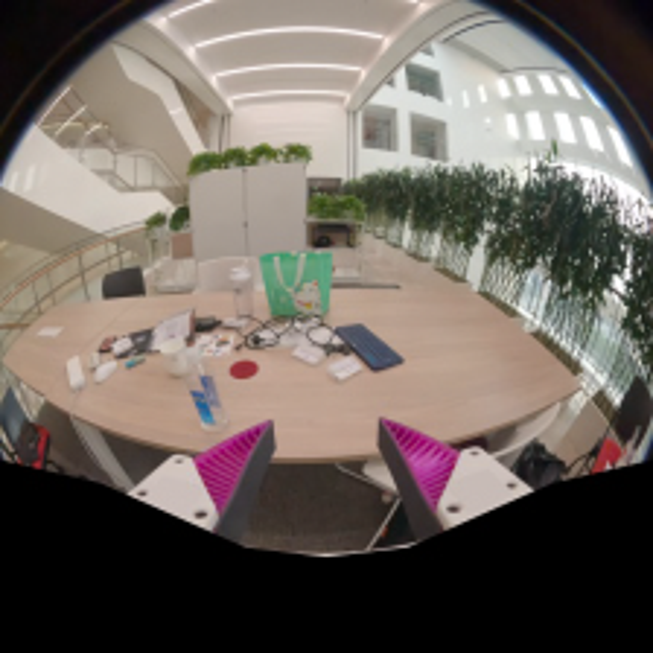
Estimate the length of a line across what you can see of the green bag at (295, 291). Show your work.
Real span ≈ 23.5 cm
Opposite edges: (295, 255), (295, 313)
Apparent span = 313 - 255 = 58 px
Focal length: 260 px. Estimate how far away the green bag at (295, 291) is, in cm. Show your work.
Distance = focal length · real span / apparent span = 260 · 23.5 / 58 = 105.3 cm
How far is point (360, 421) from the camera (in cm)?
57.8
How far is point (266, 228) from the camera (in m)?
3.074
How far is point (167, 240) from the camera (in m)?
2.929
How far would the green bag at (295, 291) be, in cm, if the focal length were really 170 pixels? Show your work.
Distance = focal length · real span / apparent span = 170 · 23.5 / 58 = 68.9 cm
